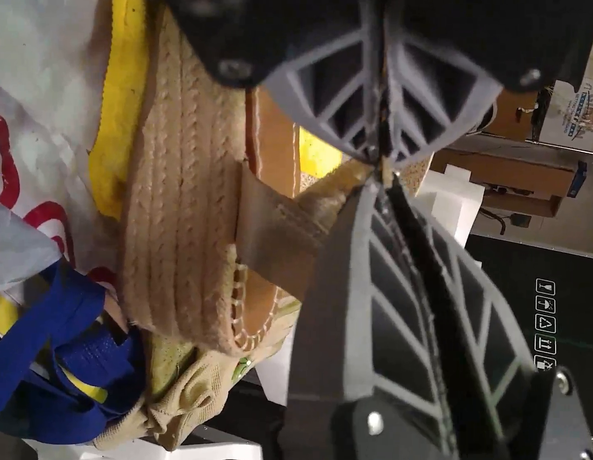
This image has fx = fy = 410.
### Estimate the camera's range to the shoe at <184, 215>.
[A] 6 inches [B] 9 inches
A

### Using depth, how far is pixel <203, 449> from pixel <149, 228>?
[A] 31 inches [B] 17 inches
A

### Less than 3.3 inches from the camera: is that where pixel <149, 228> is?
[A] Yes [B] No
B

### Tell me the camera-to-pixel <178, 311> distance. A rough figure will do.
6 inches.

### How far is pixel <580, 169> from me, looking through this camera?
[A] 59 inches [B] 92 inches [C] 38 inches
B

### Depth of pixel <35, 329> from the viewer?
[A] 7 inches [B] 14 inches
A

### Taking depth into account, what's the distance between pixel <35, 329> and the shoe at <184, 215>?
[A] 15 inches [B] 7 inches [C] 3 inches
C

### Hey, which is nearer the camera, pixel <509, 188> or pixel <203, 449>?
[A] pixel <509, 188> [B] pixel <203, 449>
B

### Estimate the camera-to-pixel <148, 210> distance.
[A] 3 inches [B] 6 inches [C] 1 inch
B

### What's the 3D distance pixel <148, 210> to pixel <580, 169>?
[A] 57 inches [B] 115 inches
B

